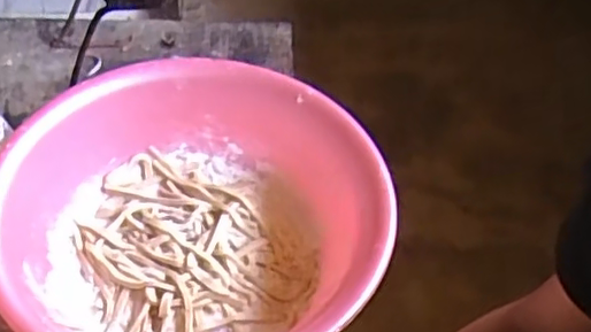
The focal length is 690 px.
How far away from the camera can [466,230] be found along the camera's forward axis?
78.13 inches

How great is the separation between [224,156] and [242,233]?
0.12m

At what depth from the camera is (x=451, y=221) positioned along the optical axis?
1982 mm

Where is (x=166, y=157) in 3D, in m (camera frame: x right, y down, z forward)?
(-0.168, -0.011, 0.889)

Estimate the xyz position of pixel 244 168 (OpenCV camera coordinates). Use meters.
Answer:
(-0.066, 0.003, 0.890)

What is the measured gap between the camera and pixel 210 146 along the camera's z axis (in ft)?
2.94

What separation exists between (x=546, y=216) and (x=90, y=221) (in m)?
1.55

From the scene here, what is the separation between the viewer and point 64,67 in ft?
3.33

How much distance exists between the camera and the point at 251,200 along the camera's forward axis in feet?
2.79

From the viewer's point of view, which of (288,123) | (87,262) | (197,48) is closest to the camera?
(87,262)

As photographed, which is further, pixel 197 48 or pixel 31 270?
pixel 197 48

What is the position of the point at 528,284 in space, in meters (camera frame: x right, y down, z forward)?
(0.614, 0.320, 1.956)

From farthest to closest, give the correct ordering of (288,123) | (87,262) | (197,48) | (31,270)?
(197,48) → (288,123) → (87,262) → (31,270)

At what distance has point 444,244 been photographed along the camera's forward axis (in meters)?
1.95

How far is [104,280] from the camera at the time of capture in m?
0.76

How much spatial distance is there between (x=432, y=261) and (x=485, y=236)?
0.582ft

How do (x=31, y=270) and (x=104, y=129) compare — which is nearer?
(x=31, y=270)

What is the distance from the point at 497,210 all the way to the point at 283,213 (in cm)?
132.3

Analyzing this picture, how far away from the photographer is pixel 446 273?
1915mm

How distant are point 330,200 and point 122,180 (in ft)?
0.85

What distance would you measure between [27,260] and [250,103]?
0.33 metres

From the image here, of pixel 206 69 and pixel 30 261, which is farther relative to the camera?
pixel 206 69

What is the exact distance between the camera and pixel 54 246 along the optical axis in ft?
2.55
